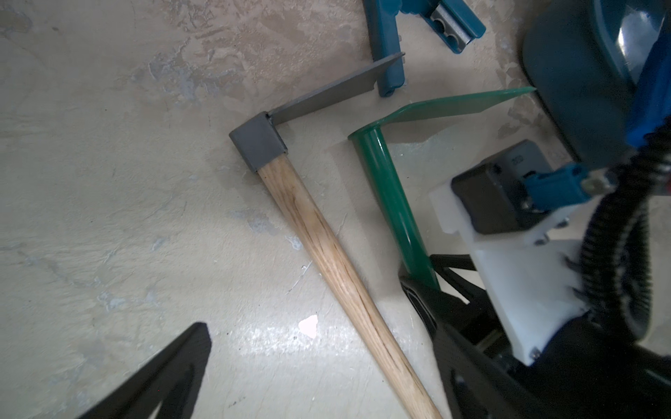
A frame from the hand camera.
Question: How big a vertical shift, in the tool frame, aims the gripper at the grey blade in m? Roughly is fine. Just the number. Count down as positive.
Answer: -0.07

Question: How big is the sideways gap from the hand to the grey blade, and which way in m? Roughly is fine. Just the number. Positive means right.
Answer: -0.02

